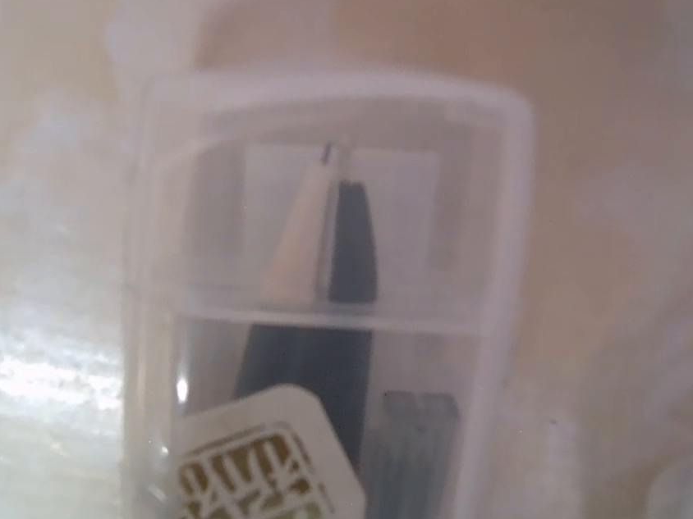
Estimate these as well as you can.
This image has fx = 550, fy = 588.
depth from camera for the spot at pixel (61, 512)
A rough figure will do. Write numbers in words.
eight centimetres
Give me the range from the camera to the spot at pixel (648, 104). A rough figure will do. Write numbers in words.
seven centimetres
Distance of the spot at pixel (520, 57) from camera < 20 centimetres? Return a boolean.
true
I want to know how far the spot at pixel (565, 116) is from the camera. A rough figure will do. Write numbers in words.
seven centimetres
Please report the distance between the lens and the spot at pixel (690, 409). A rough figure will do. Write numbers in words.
eight centimetres
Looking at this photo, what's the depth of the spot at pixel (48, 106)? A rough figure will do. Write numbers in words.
seven centimetres
